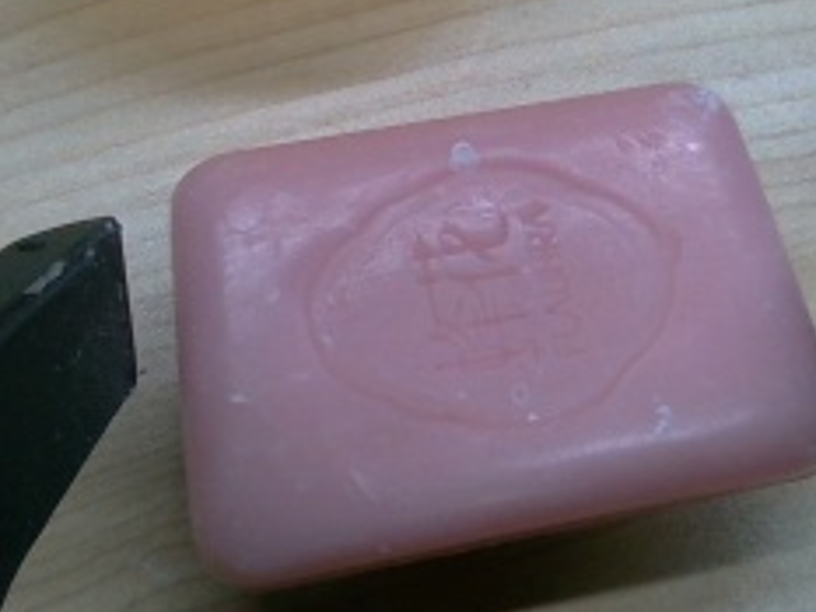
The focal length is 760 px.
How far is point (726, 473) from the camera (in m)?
0.087
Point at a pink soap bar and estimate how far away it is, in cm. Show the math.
Location: (502, 354)
Opposite edges: (182, 385), (786, 261)
Size in pixels = sqrt((786 - 182)^2 + (385 - 261)^2) = 617 px
Real size: about 7.5 cm
Distance from the camera = focal length * real size / size in pixels = 760 * 7.5 / 617 = 9.2 cm
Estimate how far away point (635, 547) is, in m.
0.107
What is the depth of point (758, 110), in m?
0.132
